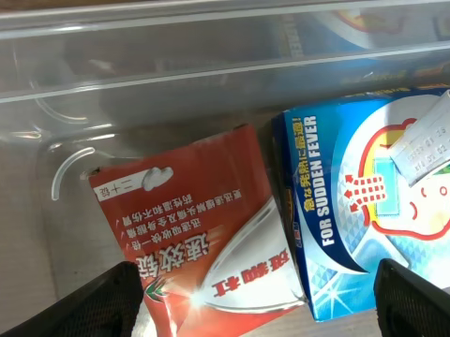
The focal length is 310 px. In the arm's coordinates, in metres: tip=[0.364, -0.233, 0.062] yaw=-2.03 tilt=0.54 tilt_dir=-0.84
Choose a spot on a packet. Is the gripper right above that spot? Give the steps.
Packet: pixel (187, 201)
Spot straight below the gripper: (234, 255)
Error right in the image ≈ -0.019 m
Error up in the image ≈ 0.021 m
Image right, in the arm's axes = (cos(yaw), sin(yaw)) = (cos(-2.03), sin(-2.03)) = (-0.443, -0.896)
Image up, in the arm's axes = (-sin(yaw), cos(yaw)) = (0.896, -0.443)
Move = error right · image right + error up · image up = -0.019 · (-0.443, -0.896) + 0.021 · (0.896, -0.443) = (0.027, 0.008) m
Target = tip + move = (0.364, -0.233) + (0.027, 0.008) = (0.391, -0.225) m
Distance to move = √(0.027² + 0.008²) = 0.028 m
Lined up (within 0.02 m)? 0.028 ≥ 0.02, so no
